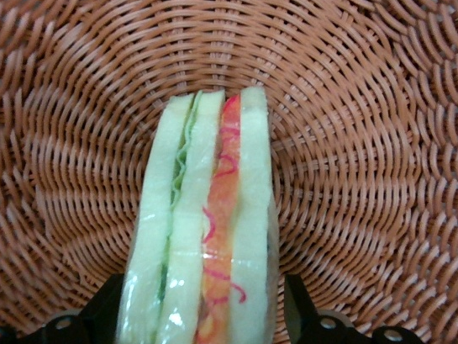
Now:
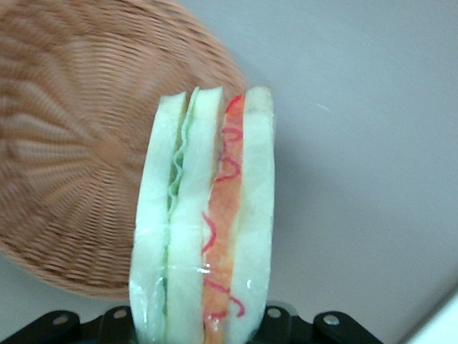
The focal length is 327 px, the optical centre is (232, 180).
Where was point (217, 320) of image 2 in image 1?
moved
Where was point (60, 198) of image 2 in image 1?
[95, 248]
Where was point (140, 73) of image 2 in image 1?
[302, 49]
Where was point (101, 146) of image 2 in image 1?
hidden
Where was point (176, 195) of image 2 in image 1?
moved
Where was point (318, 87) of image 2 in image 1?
out of view
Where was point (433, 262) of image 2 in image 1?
out of view
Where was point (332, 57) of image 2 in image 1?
out of view
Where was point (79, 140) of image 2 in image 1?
hidden
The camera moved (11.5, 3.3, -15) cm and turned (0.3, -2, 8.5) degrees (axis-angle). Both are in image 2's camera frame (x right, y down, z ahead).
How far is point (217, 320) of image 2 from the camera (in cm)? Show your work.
Match in image 1: it moved, so can't triangulate
Depth by eye ≈ 10.0 cm
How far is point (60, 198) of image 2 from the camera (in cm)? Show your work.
Match in image 1: (95, 248)
Lens distortion: small
Corrected for the turn = (95, 248) rotated by (-0.3, 2, -8.5) degrees = (119, 267)
Shift in y = 267 − 198 = 69 px
Pixels from centre = 267 − 180 = 87 px
Depth = (focal length × move down − pixels from centre × move ahead) ÷ shift = (327 × 3.3 − 87 × (-15)) ÷ 69 = (1079.1 − (-1305)) ÷ 69 = 2384.1 ÷ 69 = 34.6 cm
